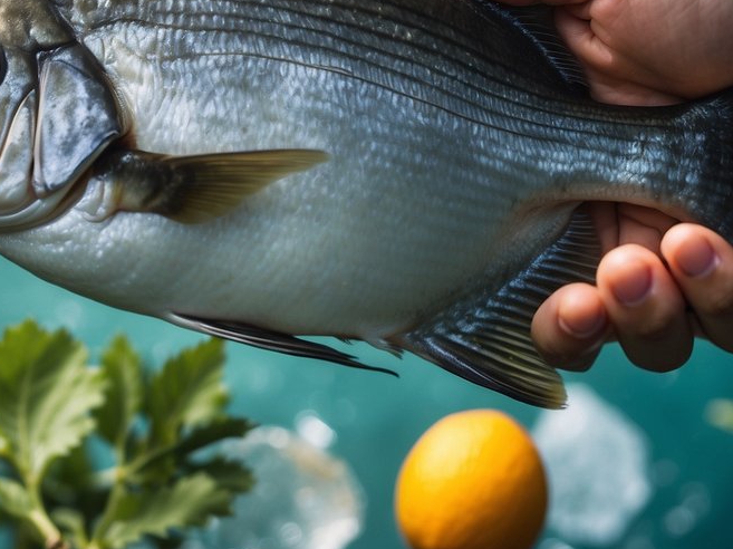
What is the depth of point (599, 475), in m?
0.780
